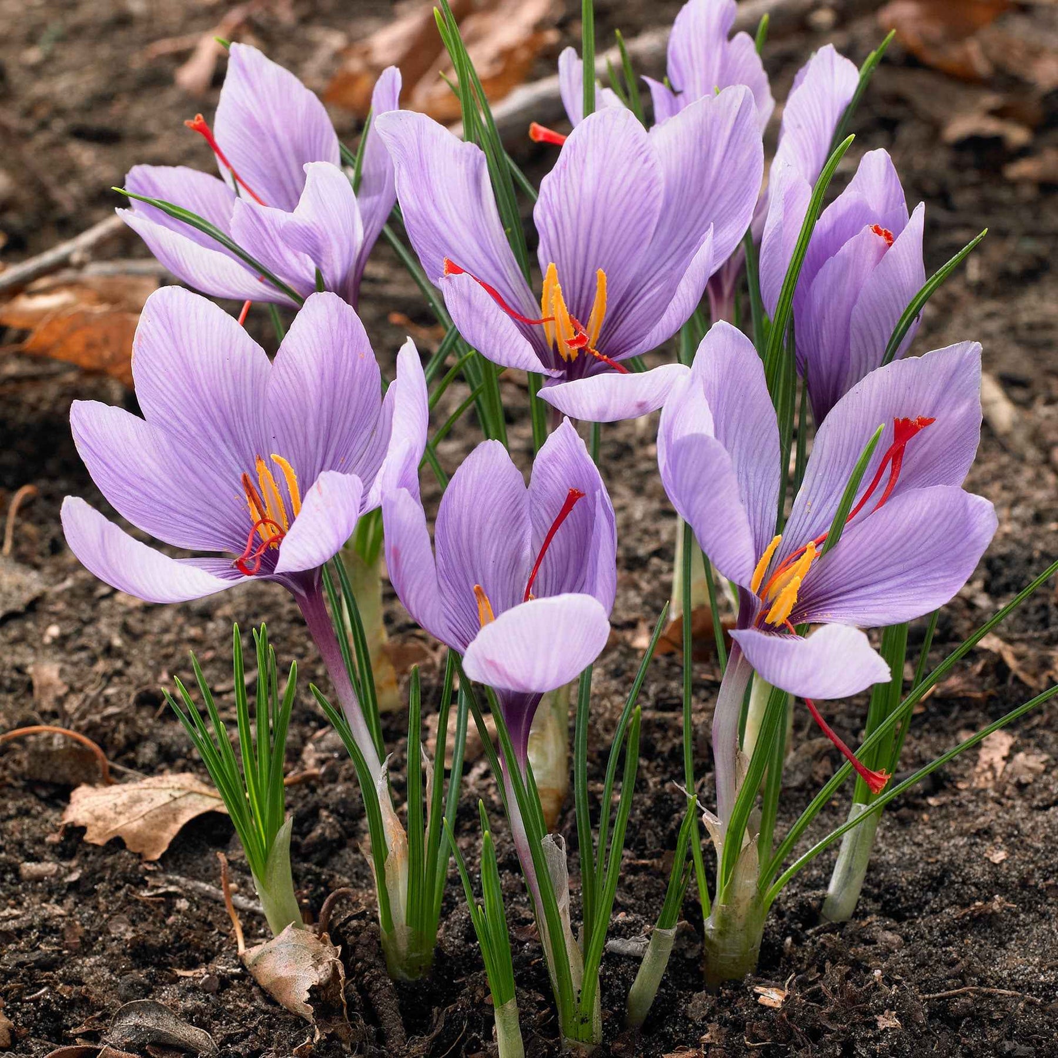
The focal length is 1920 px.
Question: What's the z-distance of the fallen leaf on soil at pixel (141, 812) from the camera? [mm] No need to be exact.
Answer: around 416 millimeters

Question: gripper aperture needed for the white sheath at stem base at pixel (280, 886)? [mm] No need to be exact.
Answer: around 7 millimeters

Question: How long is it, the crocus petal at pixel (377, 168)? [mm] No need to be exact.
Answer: around 46 millimeters

